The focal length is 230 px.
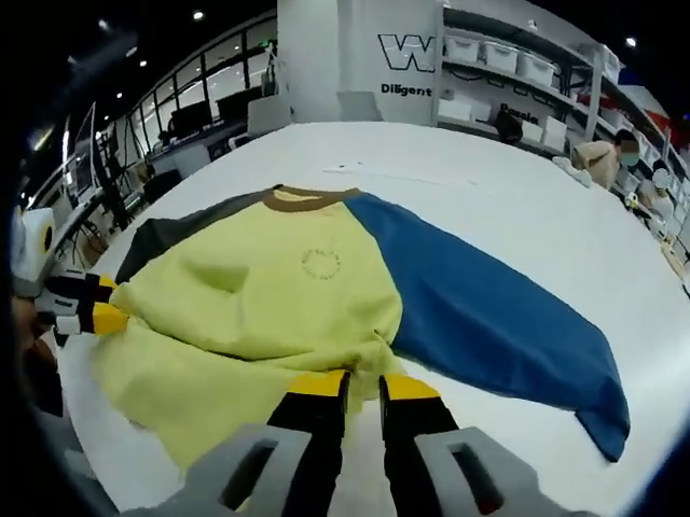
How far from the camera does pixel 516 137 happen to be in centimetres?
128.8

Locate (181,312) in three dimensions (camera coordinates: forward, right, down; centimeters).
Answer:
(12.7, -12.9, 3.2)

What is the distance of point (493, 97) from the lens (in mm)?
1529

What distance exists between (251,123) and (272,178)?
1967 millimetres

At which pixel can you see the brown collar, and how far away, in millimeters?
(307, 196), 284 millimeters

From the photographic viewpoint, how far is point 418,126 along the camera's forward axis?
0.733 m

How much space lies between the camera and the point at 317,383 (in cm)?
9.1

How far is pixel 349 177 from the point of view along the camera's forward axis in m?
0.342

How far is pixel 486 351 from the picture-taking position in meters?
0.131

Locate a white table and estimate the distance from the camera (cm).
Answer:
(485, 194), 30.4 cm

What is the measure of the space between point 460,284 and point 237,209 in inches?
11.53

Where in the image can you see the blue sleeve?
(496,312)

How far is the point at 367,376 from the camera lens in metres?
0.118

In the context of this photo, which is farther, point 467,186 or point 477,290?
point 467,186

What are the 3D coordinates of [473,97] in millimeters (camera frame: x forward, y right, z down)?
(1606, 1191, -1777)

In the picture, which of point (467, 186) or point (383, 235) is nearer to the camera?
point (383, 235)

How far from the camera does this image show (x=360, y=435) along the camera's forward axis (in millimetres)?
104

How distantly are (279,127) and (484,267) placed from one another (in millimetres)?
2211

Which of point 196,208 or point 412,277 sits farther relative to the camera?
point 196,208

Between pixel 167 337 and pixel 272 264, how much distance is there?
0.365ft

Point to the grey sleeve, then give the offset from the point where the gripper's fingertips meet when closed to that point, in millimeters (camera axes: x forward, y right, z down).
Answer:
[178, 232], offset (115, -263, -108)
